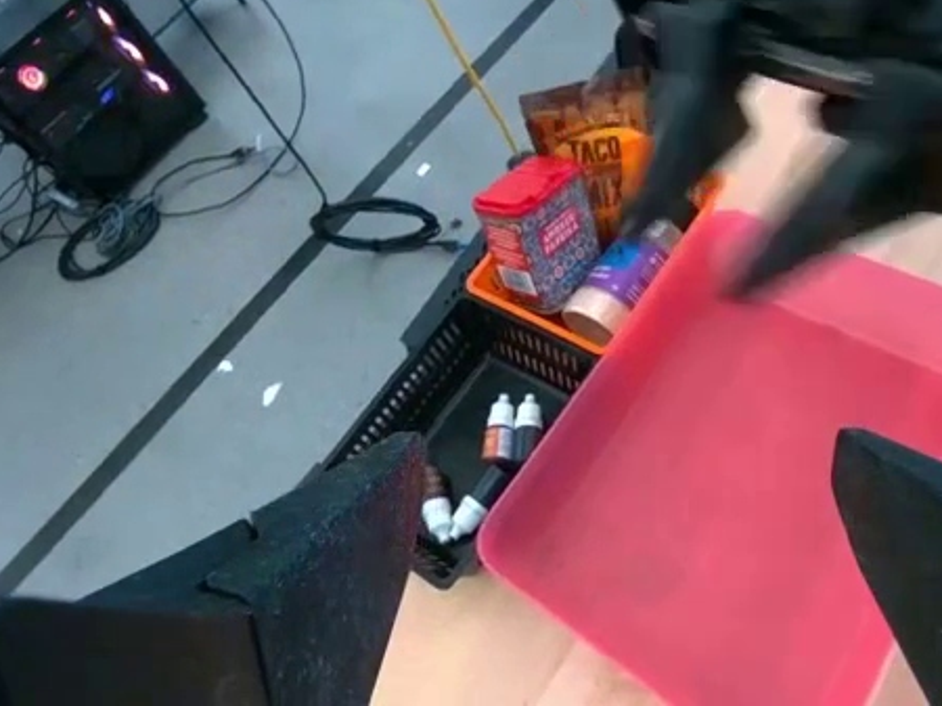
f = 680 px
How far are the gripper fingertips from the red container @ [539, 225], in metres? I'd put it at 0.317m.
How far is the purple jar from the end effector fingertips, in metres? approx 0.320m
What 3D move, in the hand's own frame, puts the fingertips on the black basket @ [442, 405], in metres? It's 0.090m left, 0.143m down and 0.313m forward in the gripper's frame.
